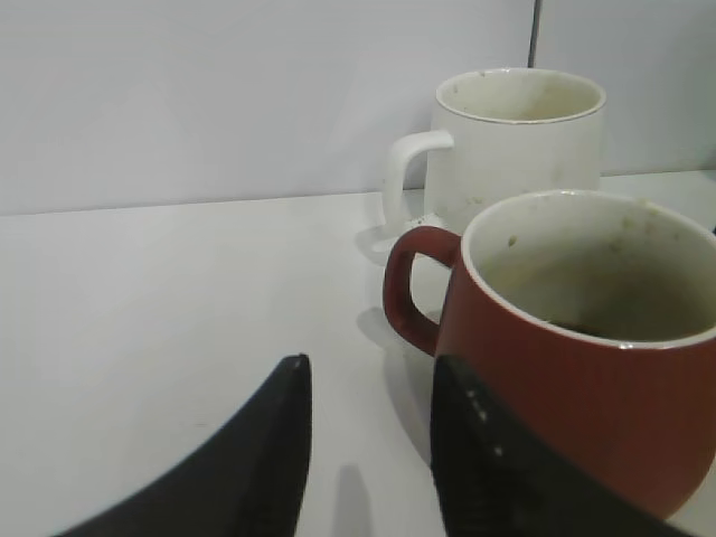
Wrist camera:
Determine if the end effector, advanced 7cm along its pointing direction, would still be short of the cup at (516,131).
Yes
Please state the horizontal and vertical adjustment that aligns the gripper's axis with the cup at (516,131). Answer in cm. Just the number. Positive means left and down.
(-6.4, -3.9)
